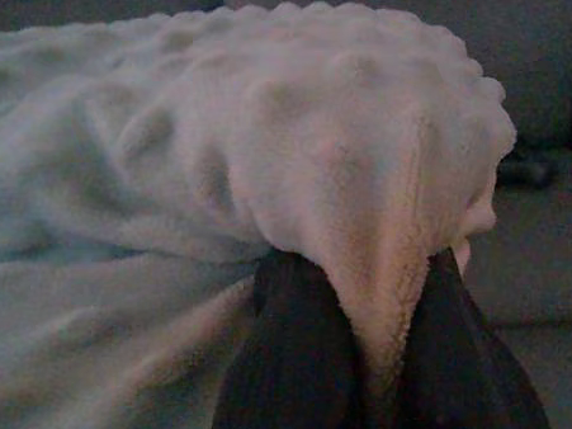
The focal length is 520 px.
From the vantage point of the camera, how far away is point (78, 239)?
10.4cm

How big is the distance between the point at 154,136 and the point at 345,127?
0.040m

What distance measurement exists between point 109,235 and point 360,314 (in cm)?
5.7

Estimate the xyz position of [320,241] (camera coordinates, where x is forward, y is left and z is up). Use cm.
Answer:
(7.1, -0.5, -0.4)

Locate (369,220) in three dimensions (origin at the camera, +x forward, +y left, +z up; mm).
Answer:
(71, -12, -1)

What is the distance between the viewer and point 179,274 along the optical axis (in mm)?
100

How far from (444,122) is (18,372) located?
0.081 metres

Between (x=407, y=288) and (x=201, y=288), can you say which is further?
(x=201, y=288)

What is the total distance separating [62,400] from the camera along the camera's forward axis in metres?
0.083

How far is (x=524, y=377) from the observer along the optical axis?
60mm

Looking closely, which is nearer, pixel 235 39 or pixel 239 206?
pixel 239 206

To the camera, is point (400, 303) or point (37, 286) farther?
point (37, 286)

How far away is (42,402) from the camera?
8.2cm

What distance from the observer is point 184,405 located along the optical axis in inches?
3.36

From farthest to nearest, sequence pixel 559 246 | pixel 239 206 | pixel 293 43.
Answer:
pixel 559 246, pixel 293 43, pixel 239 206

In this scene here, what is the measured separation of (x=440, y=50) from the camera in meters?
0.135

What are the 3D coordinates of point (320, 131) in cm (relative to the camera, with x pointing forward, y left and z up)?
(7.8, -0.5, 1.3)

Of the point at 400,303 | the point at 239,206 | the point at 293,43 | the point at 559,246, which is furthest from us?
the point at 559,246

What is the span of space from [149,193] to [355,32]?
75mm

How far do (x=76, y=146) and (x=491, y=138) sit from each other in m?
0.079

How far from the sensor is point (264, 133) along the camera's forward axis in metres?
0.082

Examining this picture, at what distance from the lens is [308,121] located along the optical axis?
8.1 centimetres
